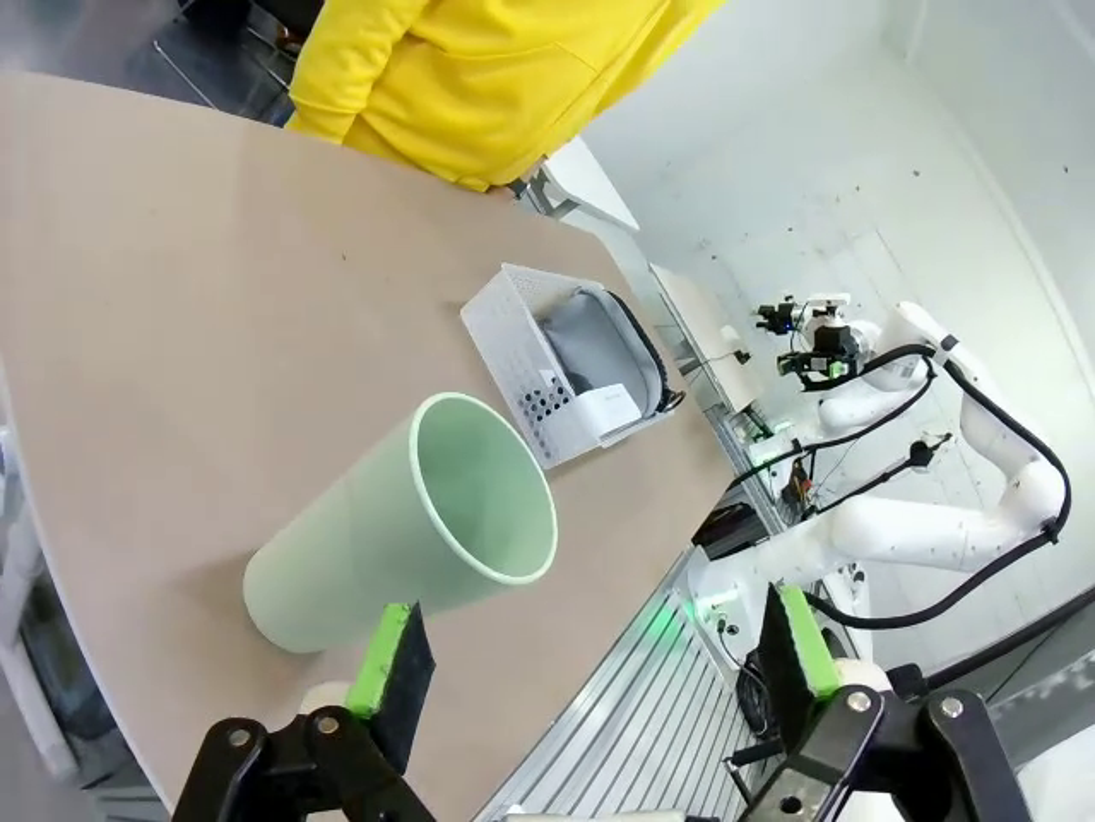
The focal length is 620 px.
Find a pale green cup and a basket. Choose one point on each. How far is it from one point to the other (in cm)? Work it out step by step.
Pale green cup: at (457, 458), depth ~ 29.9 cm
Basket: at (503, 312), depth ~ 61.5 cm
Gap across the image ~ 12.7 cm
Depth gap = 61.5 - 29.9 = 31.6 cm
Total distance = sqrt(gap across the image**2 + depth gap**2) = sqrt(12.7**2 + 31.6**2) = 34.1 cm
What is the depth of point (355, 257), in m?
0.548
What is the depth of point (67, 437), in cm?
25.6
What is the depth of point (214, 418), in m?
0.345
